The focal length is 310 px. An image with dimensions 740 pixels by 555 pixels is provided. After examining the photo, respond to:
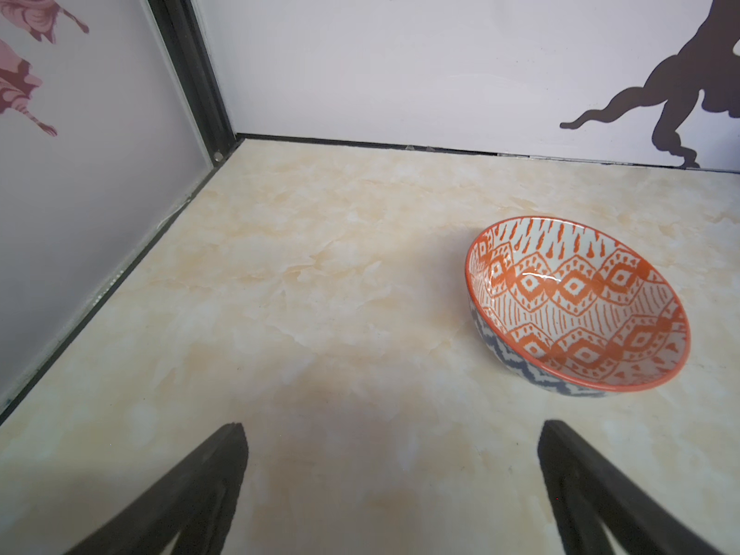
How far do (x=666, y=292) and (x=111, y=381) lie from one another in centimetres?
33.3

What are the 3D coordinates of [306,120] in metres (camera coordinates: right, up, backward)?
(-0.087, 0.204, -0.428)

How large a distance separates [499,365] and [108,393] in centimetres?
24.3

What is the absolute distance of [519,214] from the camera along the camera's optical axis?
11.94 inches

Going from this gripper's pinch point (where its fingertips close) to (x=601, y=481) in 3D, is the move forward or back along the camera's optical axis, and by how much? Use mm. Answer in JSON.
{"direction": "back", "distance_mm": 29}

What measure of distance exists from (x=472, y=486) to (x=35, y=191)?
1.171 ft

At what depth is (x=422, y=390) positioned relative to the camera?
0.636 ft

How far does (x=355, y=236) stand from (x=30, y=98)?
0.850 ft

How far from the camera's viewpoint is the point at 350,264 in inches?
10.38

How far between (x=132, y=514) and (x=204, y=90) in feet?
1.47

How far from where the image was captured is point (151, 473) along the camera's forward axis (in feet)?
0.56

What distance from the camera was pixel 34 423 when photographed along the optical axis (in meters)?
0.19

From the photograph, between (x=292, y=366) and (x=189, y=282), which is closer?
(x=292, y=366)

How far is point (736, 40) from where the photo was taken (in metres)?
0.31

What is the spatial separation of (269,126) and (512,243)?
37.6 cm

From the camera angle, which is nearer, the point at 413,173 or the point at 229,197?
the point at 229,197

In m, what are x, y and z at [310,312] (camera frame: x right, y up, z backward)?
(-0.043, -0.023, -0.233)

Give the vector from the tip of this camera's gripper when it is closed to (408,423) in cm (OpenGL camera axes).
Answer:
(1.8, -3.1, -8.6)

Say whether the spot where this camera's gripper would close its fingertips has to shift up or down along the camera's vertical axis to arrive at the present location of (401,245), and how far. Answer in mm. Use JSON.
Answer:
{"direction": "up", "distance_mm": 75}

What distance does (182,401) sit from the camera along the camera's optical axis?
194 millimetres

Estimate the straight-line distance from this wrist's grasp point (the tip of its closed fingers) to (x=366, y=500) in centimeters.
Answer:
8.6

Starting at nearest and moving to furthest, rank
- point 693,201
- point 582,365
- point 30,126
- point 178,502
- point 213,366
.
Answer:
1. point 178,502
2. point 582,365
3. point 213,366
4. point 30,126
5. point 693,201

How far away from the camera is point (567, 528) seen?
8.1 cm

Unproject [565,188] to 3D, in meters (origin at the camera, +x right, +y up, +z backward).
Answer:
(0.220, 0.093, -0.332)

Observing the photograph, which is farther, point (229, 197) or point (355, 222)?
point (229, 197)

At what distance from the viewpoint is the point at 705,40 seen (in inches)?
12.29

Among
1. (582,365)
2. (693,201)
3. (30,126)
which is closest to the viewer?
(582,365)
